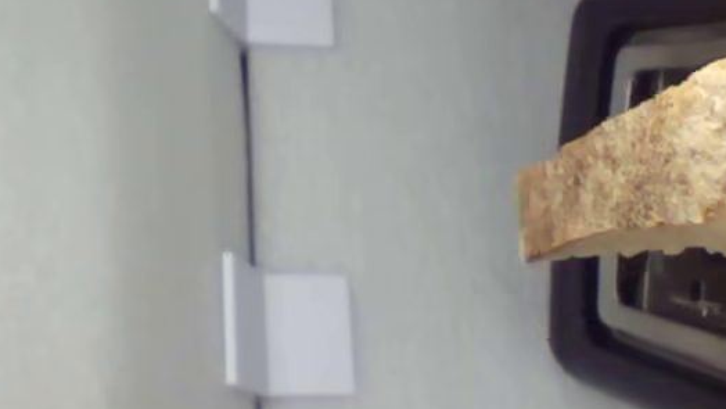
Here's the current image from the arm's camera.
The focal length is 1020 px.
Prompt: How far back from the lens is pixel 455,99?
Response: It's about 0.754 metres away.

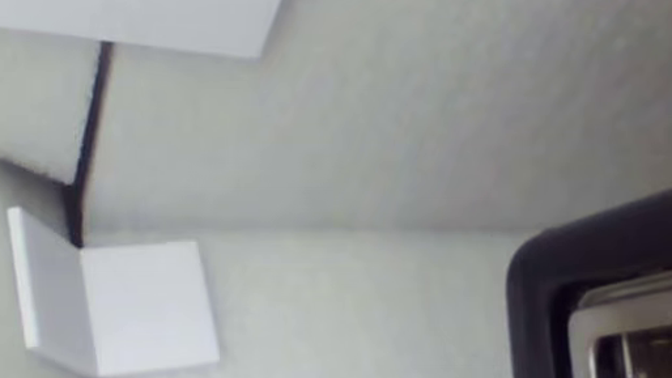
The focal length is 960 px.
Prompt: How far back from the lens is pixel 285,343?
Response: It's about 0.567 metres away.

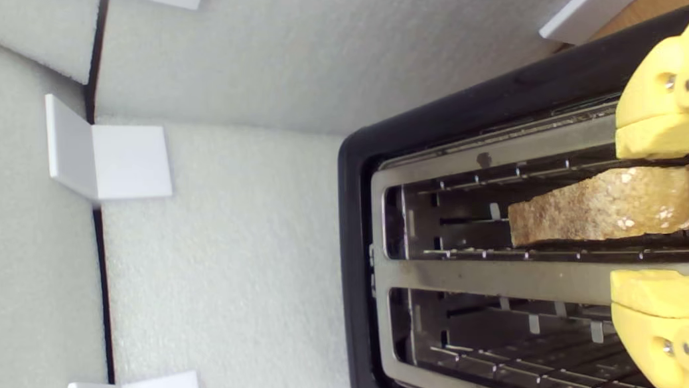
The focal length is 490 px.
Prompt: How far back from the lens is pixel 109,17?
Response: It's about 0.393 metres away.

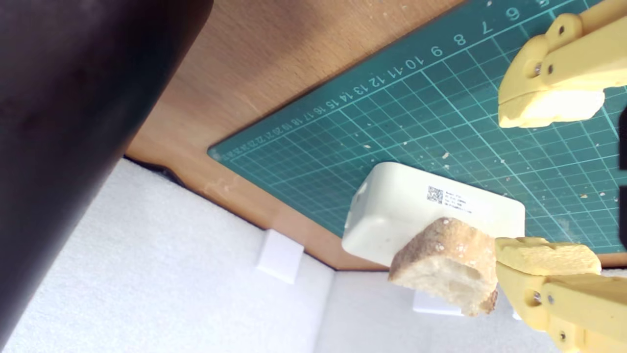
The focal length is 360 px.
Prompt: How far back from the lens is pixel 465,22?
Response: It's about 0.201 metres away.

